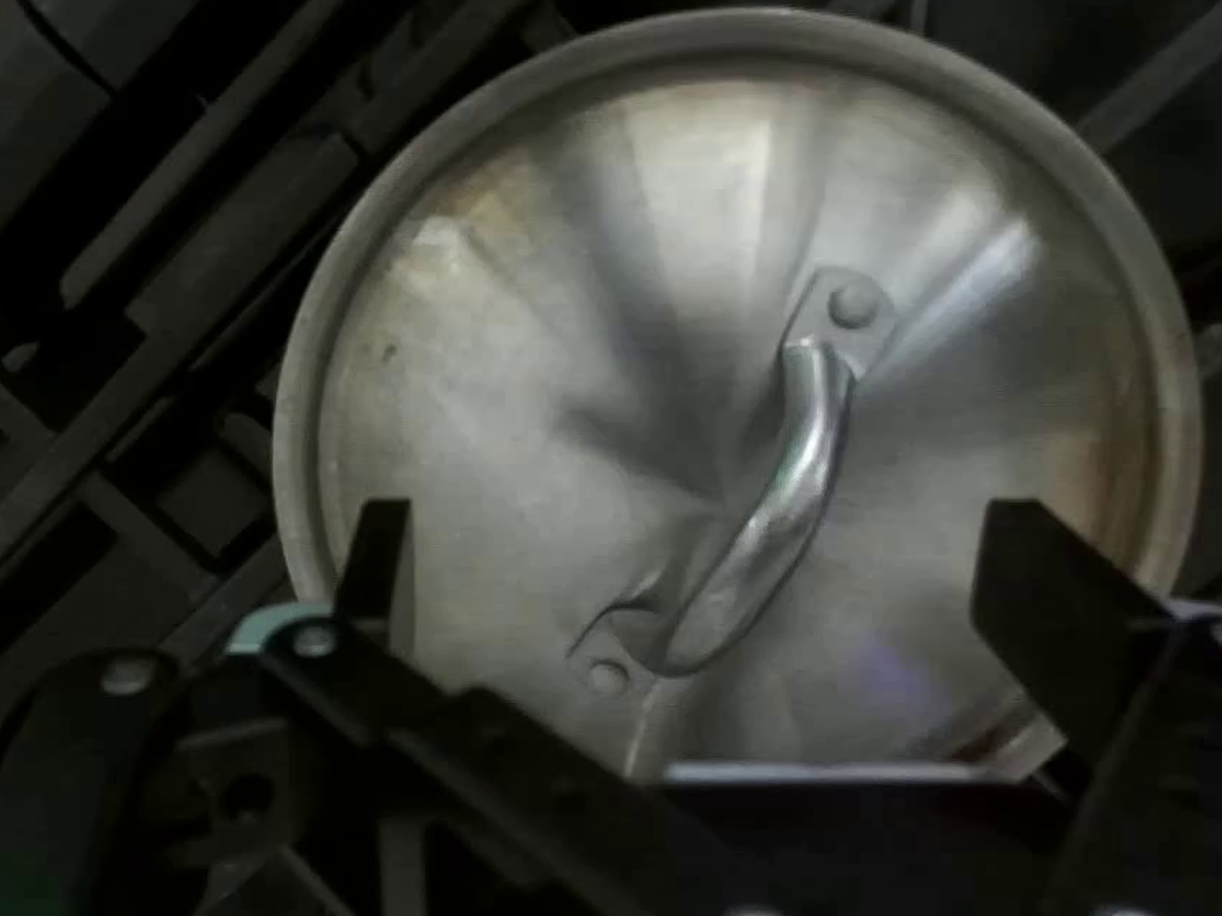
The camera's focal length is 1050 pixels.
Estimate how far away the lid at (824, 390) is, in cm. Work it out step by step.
Actual span ≈ 18.9 cm
Edge pixels: (279, 395), (1196, 388)
Span in the image = √((1196 − 279)² + (395 − 388)²) = 917 px
Depth = focal length × actual span ÷ span in the image = 1050 × 18.9 ÷ 917 = 21.6 cm
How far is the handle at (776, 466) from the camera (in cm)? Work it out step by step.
Actual span ≈ 8.9 cm
Edge pixels: (650, 668), (884, 296)
Span in the image = √((884 − 650)² + (668 − 296)²) = 439 px
Depth = focal length × actual span ÷ span in the image = 1050 × 8.9 ÷ 439 = 21.3 cm
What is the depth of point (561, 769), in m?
0.09
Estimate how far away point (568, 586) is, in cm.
23.3
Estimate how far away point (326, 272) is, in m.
0.22
